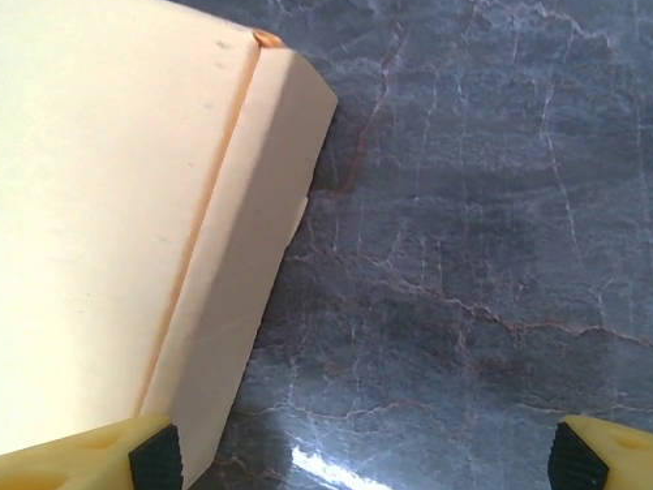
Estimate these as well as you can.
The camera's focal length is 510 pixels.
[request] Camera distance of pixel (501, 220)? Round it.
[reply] 5in.
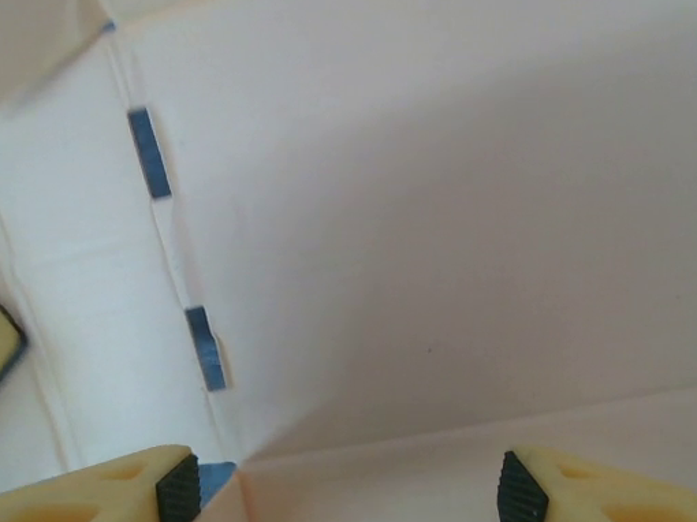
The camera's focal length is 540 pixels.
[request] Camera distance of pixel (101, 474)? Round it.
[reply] 3in.
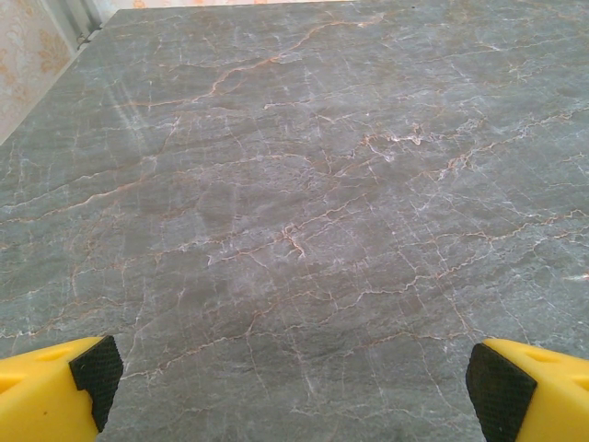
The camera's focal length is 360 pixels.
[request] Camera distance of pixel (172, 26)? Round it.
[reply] 14in.
